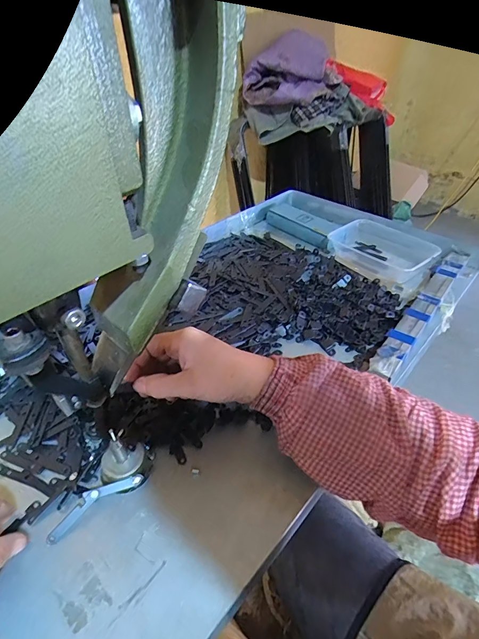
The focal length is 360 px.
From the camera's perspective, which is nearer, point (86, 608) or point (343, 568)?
point (86, 608)

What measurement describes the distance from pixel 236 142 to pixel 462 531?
54.36 inches

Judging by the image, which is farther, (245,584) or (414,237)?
(414,237)

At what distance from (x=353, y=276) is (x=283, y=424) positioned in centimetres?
33.5

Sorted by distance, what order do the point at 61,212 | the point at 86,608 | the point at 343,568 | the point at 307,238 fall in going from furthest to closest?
the point at 307,238
the point at 343,568
the point at 86,608
the point at 61,212

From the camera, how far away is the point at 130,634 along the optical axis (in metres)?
0.26

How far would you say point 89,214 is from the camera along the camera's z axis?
17.4 centimetres

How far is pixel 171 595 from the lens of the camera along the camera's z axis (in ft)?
0.90

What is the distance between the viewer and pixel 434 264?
606 millimetres

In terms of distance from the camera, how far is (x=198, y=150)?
0.708ft

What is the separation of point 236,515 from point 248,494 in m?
0.02

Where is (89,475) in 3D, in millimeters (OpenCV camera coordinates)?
(-145, 151, 350)

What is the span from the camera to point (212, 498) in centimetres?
33.0

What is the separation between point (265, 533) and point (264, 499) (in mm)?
27

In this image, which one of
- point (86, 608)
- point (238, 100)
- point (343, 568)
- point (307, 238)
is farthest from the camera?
point (238, 100)

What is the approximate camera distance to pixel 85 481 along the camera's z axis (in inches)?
13.59

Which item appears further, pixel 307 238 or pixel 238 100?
pixel 238 100

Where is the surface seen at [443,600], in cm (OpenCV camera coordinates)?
(23.9, 33.0, 42.4)

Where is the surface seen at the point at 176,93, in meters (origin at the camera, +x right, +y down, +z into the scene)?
(-0.037, -0.132, 0.212)

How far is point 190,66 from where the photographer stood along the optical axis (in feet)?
0.67

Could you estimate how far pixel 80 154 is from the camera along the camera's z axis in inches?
6.29

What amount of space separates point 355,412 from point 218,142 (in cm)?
24.2

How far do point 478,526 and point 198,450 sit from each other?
247mm
